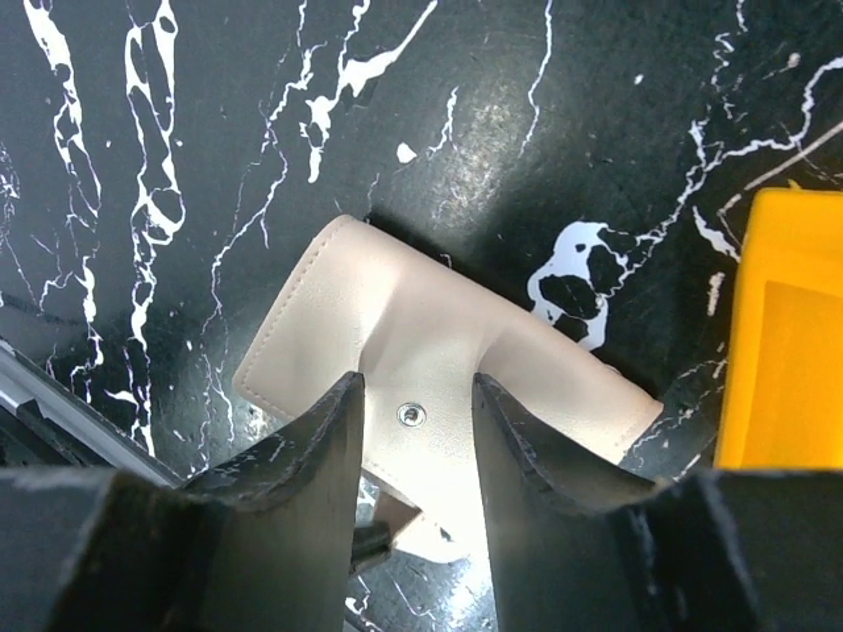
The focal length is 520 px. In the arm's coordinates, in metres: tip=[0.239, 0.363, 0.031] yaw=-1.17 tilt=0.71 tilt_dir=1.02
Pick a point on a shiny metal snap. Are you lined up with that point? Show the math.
Shiny metal snap: pixel (411, 414)
Where the gripper would land if lowered vertically: (427, 382)
Error right in the picture ~ -0.005 m
Error up in the picture ~ -0.011 m
Picture right, in the arm's axes = (cos(yaw), sin(yaw)) = (cos(-1.17), sin(-1.17)) = (0.390, -0.921)
Picture up, in the arm's axes = (-sin(yaw), cos(yaw)) = (0.921, 0.390)
Move = error right * picture right + error up * picture up = -0.005 * (0.390, -0.921) + (-0.011) * (0.921, 0.390) = (-0.012, 0.000) m
Target = tip + move = (0.239, 0.363) + (-0.012, 0.000) = (0.227, 0.363) m
Length of the move = sqrt((-0.012)**2 + 0.000**2) = 0.012 m
Lined up (within 0.02 m)? 0.012 < 0.02, so yes
